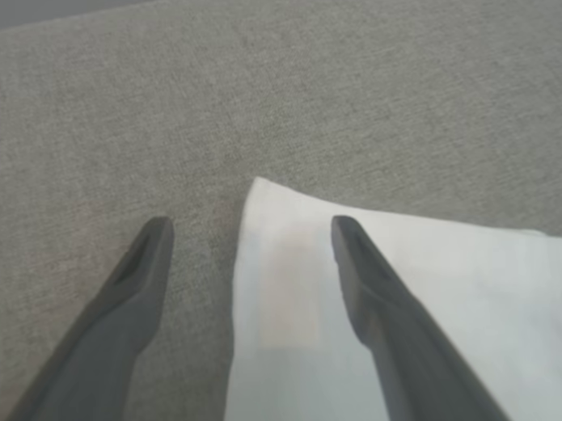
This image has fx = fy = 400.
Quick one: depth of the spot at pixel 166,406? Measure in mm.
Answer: It's 102 mm away.
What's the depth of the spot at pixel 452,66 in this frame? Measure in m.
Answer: Approximately 0.169 m.
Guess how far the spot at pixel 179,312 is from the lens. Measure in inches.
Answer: I'd estimate 4.3 in.
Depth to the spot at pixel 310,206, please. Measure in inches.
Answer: It's 5.0 in away.
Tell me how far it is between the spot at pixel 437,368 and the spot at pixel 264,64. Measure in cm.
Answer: About 11.9 cm apart.
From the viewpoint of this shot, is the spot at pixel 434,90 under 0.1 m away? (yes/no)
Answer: No
